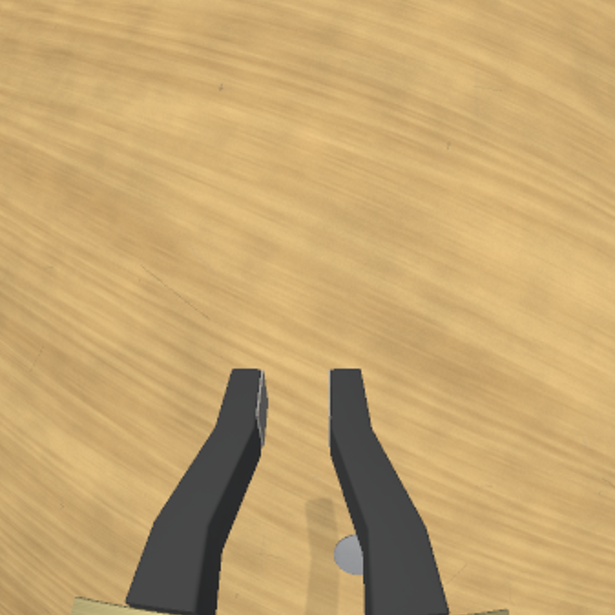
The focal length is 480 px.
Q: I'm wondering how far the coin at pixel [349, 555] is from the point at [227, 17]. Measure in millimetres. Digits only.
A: 302
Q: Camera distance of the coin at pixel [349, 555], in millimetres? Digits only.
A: 226
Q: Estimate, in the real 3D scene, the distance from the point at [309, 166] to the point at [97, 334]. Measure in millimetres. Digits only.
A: 148
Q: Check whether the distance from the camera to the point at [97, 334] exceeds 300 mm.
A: no
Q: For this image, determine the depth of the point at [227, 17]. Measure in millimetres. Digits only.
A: 233
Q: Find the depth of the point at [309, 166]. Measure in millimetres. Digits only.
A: 227
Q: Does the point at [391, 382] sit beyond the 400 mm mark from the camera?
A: no
